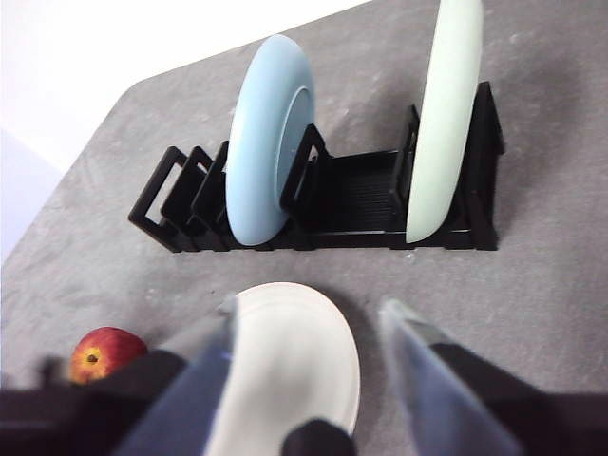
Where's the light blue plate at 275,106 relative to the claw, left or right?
Left

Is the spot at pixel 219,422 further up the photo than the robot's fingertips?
No

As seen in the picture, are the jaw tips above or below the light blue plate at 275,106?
Below

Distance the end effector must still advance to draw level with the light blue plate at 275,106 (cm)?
Around 22.5 cm

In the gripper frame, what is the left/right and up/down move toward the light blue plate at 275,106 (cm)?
Left by 2.7 cm, up by 3.9 cm

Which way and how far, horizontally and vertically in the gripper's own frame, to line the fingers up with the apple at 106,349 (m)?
Left by 0.201 m, down by 0.193 m

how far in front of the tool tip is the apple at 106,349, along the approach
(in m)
Around 0.237 m

